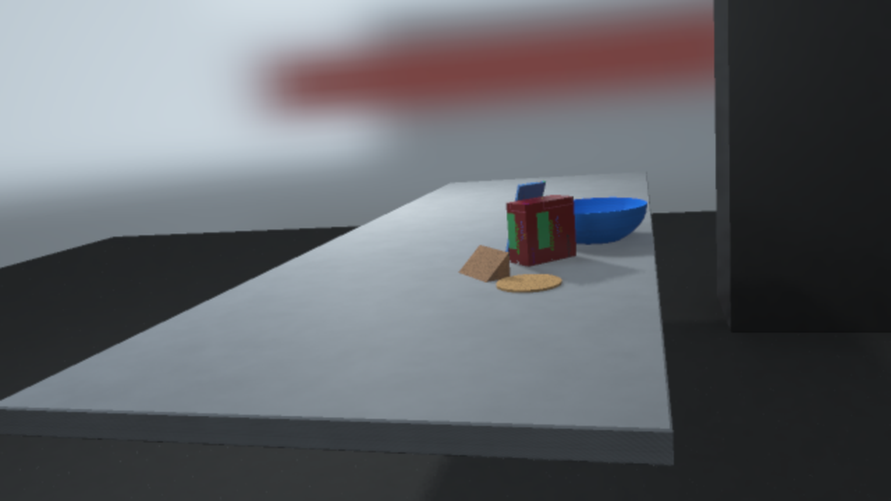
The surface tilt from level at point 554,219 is 90 deg.
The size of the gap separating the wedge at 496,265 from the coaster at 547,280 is 0.3 inches.
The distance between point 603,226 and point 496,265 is 9.3 inches.
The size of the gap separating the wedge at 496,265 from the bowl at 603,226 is 6.6 inches.
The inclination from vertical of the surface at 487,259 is 48 deg.
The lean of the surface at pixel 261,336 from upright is 90 deg.
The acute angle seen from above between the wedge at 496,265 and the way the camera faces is 25 deg.
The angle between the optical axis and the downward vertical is 79 deg.
